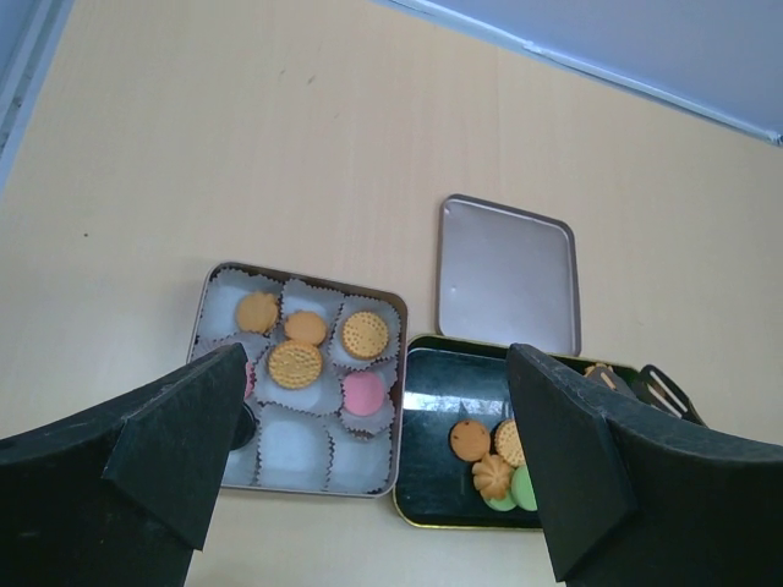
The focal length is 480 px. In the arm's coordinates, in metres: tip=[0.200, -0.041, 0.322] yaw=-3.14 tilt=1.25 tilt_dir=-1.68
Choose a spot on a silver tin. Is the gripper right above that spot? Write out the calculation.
Silver tin: at (294, 444)
Spot straight below the gripper: (282, 428)
Gap right in the picture ~ 0.012 m
Gap up in the picture ~ -0.014 m
Picture right, in the arm's axes = (cos(yaw), sin(yaw)) = (cos(-3.14), sin(-3.14)) = (-1.000, -0.002)
Picture up, in the arm's axes = (-sin(yaw), cos(yaw)) = (0.002, -1.000)
Move = gap right * picture right + gap up * picture up = 0.012 * (-1.000, -0.002) + (-0.014) * (0.002, -1.000) = (-0.012, 0.014) m
Goal = tip + move = (0.200, -0.041) + (-0.012, 0.014) = (0.188, -0.027) m
Length of the move = sqrt((-0.012)**2 + 0.014**2) = 0.018 m
Lined up (within 0.02 m)? 0.018 < 0.02, so yes
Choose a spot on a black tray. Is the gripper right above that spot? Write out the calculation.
Black tray: at (447, 391)
Spot straight below the gripper: (282, 428)
Gap right in the picture ~ 0.164 m
Gap up in the picture ~ 0.041 m
Picture right, in the arm's axes = (cos(yaw), sin(yaw)) = (cos(-3.14), sin(-3.14)) = (-1.000, -0.002)
Picture up, in the arm's axes = (-sin(yaw), cos(yaw)) = (0.002, -1.000)
Move = gap right * picture right + gap up * picture up = 0.164 * (-1.000, -0.002) + 0.041 * (0.002, -1.000) = (-0.164, -0.041) m
Goal = tip + move = (0.200, -0.041) + (-0.164, -0.041) = (0.036, -0.082) m
Length of the move = sqrt((-0.164)**2 + (-0.041)**2) = 0.169 m
Lined up (within 0.02 m)? 0.169 >= 0.02, so no
